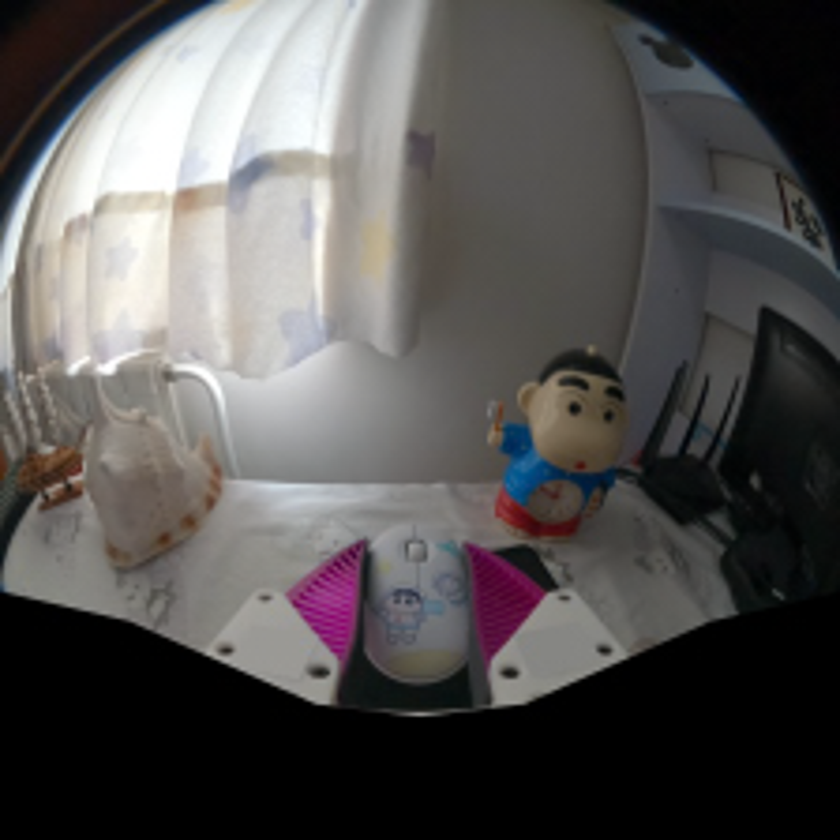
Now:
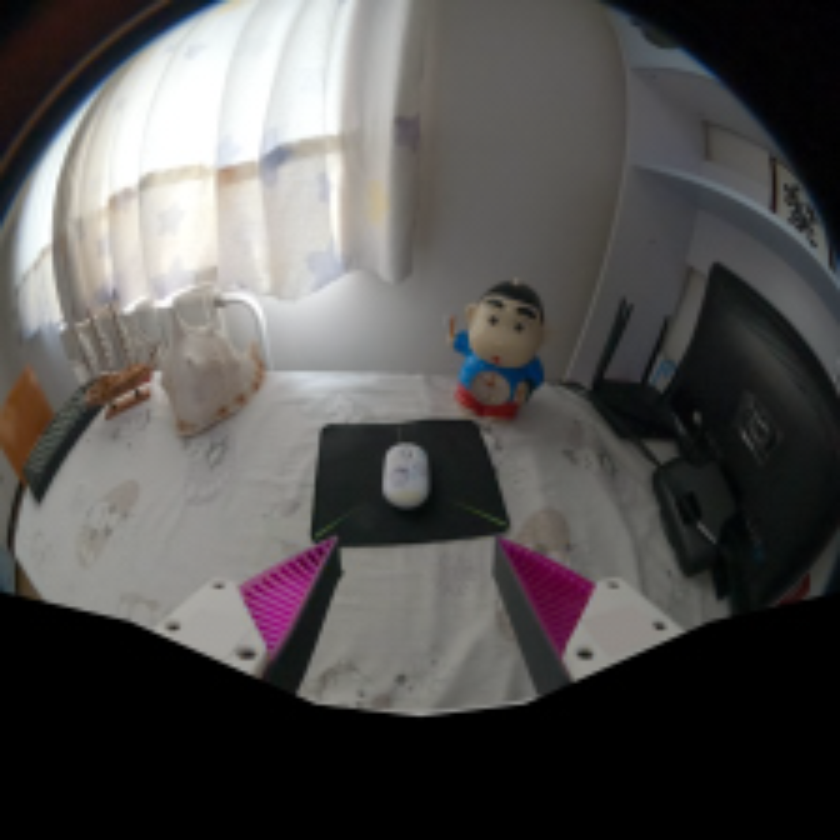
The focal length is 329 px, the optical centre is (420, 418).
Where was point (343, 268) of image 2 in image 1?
[325, 336]
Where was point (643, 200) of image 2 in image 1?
[667, 245]
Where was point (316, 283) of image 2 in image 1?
[292, 355]
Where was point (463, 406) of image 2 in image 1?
[510, 527]
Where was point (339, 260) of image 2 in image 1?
[321, 325]
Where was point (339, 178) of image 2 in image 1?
[326, 213]
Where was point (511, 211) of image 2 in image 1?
[536, 264]
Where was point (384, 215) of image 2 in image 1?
[385, 262]
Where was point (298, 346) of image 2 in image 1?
[267, 440]
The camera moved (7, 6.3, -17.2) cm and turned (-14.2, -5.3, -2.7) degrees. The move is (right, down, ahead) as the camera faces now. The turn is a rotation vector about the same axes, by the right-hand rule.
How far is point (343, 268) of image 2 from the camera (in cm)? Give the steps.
Same point in image 1: (325, 336)
Lens distortion: too large to triangulate
Estimated depth: about 66.1 cm
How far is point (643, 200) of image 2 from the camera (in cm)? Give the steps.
Same point in image 1: (667, 245)
Lens distortion: too large to triangulate
Estimated depth: about 48.8 cm
